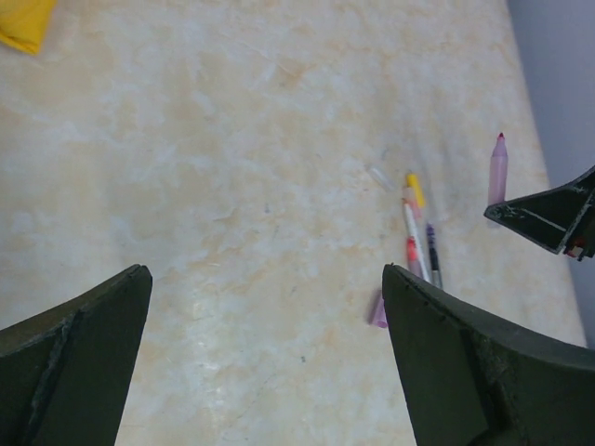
Where would you grab the yellow cap near (413, 183), its right or left side, to pull it out toward the nearest side edge of the image? -> right
Reading the photo left to right like a line of English text, do you come to the lilac pen near (497, 174) after or before the photo's centre? -> after
Suppose a hand presses on the camera-view left side of the yellow cap near (413, 183) and shoves it sideways; will the yellow cap near (413, 183) go away from the gripper or toward the gripper? -> away from the gripper
With columns numbered from the left edge, is the column shift that would bring the lilac pen near (497, 174) to the centre negative or positive? -> negative
